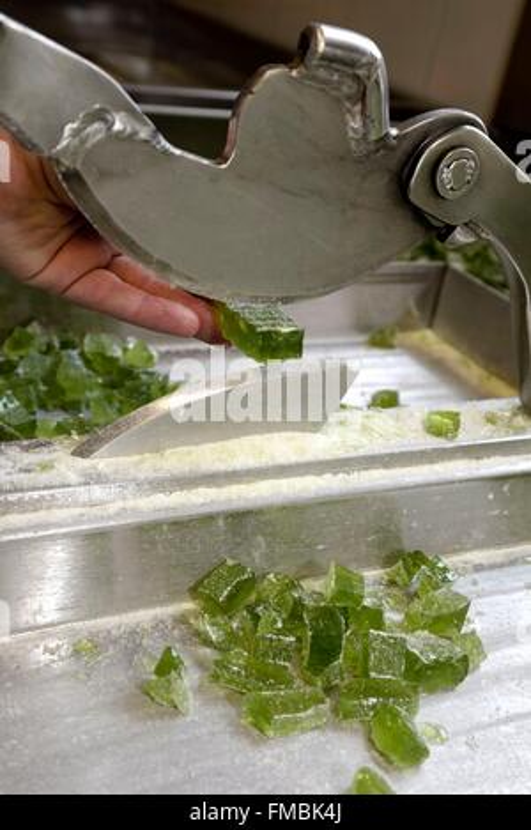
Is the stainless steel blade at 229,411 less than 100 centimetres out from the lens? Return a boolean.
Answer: True
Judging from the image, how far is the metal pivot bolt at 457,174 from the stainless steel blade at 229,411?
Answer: 161 millimetres.
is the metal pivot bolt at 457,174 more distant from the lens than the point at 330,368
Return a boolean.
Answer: False
